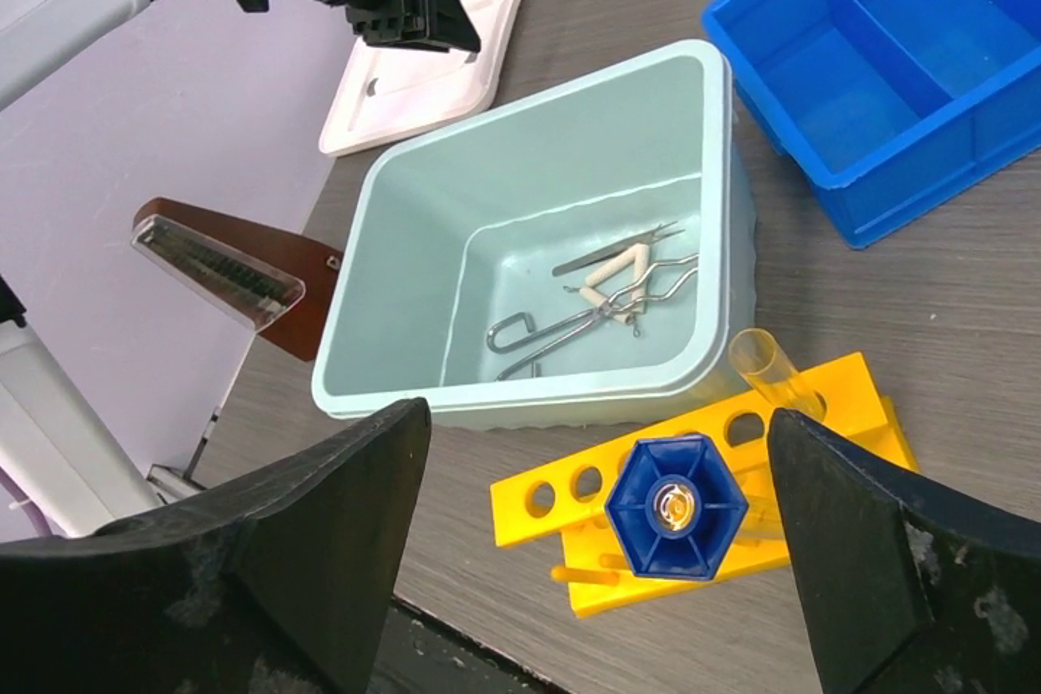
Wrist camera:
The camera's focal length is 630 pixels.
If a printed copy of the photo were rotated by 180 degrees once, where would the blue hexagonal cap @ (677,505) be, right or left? left
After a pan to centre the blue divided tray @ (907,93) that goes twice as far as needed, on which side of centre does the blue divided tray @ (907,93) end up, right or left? left
